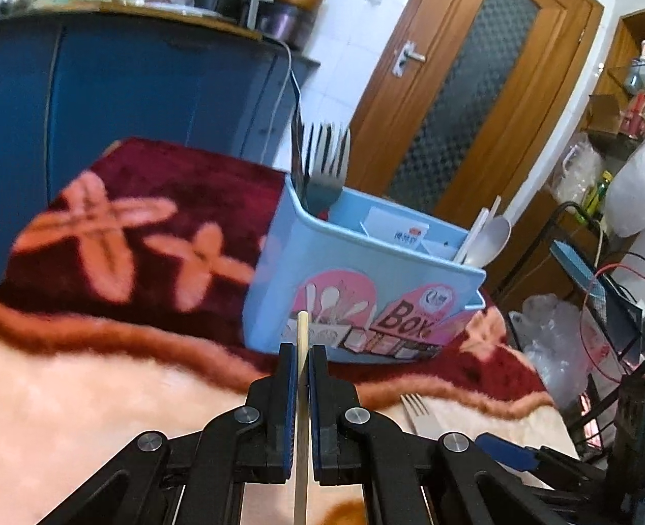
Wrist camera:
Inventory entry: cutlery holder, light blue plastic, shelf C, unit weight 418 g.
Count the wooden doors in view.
One door

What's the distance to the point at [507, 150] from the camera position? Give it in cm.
121

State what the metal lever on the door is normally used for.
It is used to open and close the door.

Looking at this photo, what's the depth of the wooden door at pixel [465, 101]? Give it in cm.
115

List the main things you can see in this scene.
There is a light blue box holding utensils, a red and cream floral blanket, forks, a spoon, a thin wooden stick, a black gripper, a wooden door, blue cabinets and some plastic bags.

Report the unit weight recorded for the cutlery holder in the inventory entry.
418 g

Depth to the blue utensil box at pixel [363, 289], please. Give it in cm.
18

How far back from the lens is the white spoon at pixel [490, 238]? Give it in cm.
25

